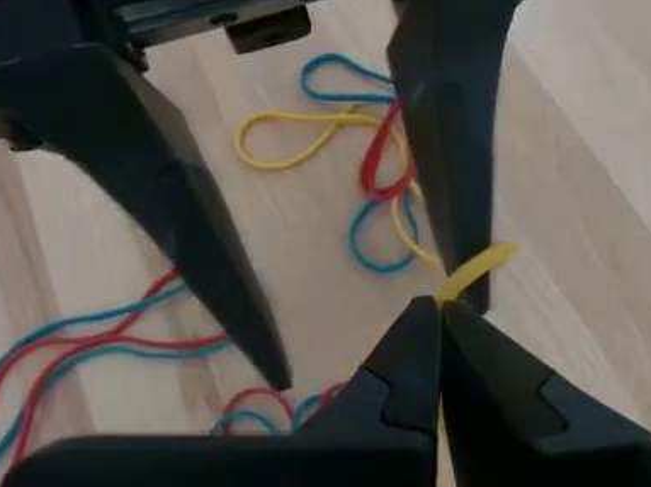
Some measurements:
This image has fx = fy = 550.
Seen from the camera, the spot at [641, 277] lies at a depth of 21cm.
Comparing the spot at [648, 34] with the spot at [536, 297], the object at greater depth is the spot at [648, 34].
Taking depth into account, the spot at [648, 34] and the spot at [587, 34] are 3cm apart.
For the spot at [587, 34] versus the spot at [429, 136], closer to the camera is the spot at [429, 136].
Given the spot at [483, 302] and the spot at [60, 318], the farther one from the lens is the spot at [60, 318].
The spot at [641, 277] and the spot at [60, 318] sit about 24cm from each other.
